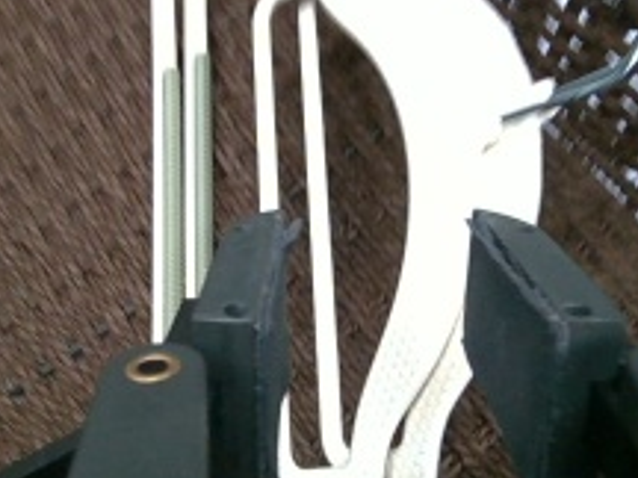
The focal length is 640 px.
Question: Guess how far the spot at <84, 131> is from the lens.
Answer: 25.3 cm

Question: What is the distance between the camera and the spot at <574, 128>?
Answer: 22.2 cm

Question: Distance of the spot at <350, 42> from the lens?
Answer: 24.8 cm

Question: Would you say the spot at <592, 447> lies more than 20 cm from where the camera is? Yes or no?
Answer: no

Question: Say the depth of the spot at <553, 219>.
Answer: 21.9 cm

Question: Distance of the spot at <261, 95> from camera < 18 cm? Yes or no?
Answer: no

